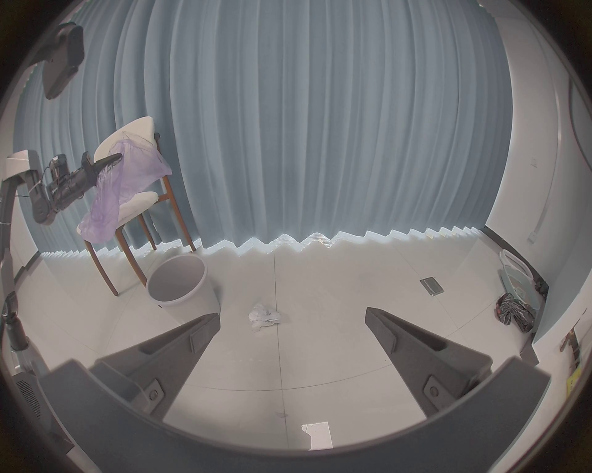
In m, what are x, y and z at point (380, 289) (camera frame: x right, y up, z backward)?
(0.396, -0.247, -0.684)

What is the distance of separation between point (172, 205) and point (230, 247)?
416 millimetres

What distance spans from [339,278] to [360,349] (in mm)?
349

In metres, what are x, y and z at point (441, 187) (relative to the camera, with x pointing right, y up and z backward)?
(0.988, 0.340, -0.832)

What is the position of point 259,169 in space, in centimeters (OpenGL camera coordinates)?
(-17.1, 31.4, -69.1)

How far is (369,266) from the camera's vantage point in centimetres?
81.2

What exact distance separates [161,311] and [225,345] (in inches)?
14.57

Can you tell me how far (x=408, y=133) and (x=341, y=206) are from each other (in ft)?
1.844

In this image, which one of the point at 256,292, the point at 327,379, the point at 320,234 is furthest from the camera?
the point at 320,234

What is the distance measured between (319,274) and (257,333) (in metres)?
0.397

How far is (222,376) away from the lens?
387mm

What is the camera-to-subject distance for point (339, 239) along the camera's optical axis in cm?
102.4

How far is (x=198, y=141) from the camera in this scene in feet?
2.068

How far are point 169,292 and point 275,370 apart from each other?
0.488m

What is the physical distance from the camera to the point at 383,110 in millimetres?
589

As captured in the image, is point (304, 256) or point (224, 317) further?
point (304, 256)

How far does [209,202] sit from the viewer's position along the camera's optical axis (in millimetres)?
815

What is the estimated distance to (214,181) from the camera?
0.754 m

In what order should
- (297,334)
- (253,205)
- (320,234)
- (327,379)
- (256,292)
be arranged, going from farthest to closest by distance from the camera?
(320,234)
(253,205)
(256,292)
(297,334)
(327,379)

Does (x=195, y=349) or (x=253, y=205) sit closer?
(x=195, y=349)

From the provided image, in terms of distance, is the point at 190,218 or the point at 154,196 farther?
the point at 190,218

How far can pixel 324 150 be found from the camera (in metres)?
0.702

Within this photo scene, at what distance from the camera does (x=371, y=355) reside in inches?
17.53
